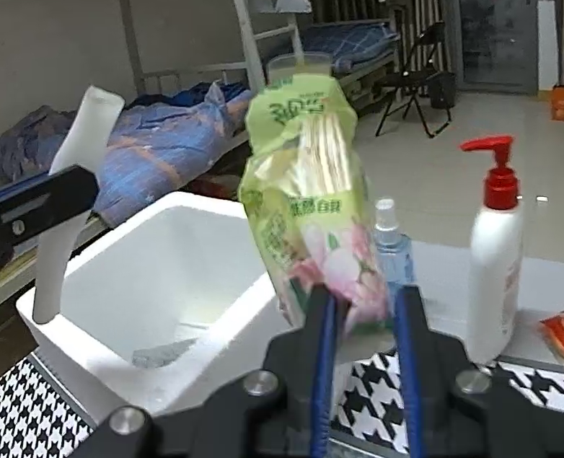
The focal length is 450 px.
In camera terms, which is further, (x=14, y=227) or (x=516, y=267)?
(x=516, y=267)

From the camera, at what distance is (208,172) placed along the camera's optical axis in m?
2.239

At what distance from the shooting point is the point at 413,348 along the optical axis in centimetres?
8.9

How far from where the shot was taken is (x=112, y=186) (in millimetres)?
1449

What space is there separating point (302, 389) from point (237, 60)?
134.29 inches

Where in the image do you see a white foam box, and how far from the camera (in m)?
(177, 271), 0.403 m

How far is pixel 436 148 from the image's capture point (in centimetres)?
259.6

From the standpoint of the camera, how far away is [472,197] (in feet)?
6.644

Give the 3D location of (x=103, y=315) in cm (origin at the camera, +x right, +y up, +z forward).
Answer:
(-16.6, -8.1, 37.9)

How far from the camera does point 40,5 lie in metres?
1.928

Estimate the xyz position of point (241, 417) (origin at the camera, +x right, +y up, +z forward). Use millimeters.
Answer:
(-8, -33, 73)

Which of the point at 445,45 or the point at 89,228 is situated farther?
the point at 445,45

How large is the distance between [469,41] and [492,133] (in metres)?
1.203

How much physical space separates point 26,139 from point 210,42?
1606 mm

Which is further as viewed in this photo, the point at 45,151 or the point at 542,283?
the point at 45,151

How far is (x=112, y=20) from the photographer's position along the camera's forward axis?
2322 millimetres

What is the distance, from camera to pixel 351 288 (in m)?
0.111

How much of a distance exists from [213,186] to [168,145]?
1.689ft
